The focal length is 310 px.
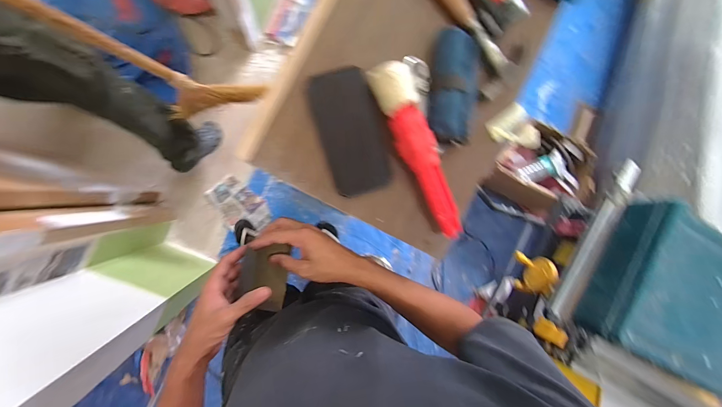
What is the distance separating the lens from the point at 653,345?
640 mm

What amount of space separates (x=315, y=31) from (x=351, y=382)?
1.417 ft

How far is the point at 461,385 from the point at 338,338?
188mm

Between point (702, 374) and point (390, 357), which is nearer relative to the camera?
point (390, 357)

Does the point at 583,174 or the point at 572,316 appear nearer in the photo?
the point at 572,316

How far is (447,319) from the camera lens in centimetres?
46.5

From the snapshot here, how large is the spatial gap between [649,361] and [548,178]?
0.920 metres

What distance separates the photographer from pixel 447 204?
0.412 m

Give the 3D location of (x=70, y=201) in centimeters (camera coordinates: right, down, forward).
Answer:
(-83.7, -0.6, 88.5)

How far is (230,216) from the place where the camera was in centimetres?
139.4

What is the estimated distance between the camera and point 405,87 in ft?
1.276

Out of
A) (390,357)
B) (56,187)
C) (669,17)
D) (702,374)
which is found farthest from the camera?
(669,17)

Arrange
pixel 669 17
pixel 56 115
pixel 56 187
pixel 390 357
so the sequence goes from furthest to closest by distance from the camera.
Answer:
pixel 669 17 → pixel 56 115 → pixel 56 187 → pixel 390 357

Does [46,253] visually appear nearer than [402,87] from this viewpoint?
No

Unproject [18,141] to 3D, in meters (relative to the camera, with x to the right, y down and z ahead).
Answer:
(-1.238, -0.224, 1.113)

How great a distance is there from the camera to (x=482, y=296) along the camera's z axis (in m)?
1.575

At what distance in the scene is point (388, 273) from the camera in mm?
471

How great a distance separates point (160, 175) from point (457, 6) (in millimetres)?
1348

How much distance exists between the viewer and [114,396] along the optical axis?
136.1 centimetres

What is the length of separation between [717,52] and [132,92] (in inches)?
83.87

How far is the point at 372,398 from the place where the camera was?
293 mm

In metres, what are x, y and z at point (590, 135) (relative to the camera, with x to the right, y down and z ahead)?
(1.280, -0.378, 1.712)

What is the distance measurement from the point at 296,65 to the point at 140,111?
0.842 meters
